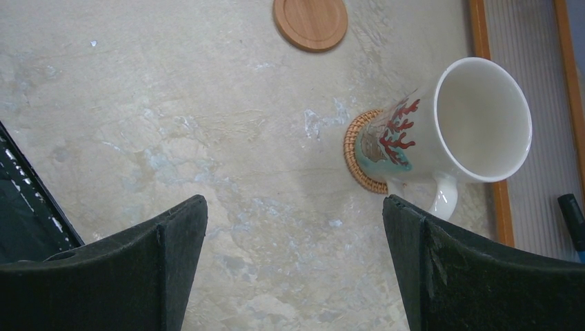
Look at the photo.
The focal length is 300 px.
> Judging by depth only, is the spot at 345,307 nearer to the viewer than the spot at 530,230? Return JSON.
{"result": true}
> Report the depth value at the spot at 394,281. In centimetres, please. Return JSON.
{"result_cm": 34.0}
> What's the camera depth reading for the spot at 348,191? In centimetres, please. Return JSON.
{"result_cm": 33.6}
> how far is the spot at 394,281 from the spot at 504,235 in real life
In centimetres, please. Return JSON.
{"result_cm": 15.4}
> camera to the spot at 208,165 distance pls
In centimetres, please. Return JSON.
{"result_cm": 29.7}
> Next: the spot at 504,235 or the spot at 38,180, which is closer to the camera? Return JSON.
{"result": "spot at 38,180"}
> Please estimate how far the spot at 38,180 lies from the spot at 345,307. In centimetres, please. Return JSON.
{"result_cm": 31.6}
> Straight-line distance, the spot at 530,230 to the spot at 348,191? In centimetres, please. Return JSON.
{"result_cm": 26.8}
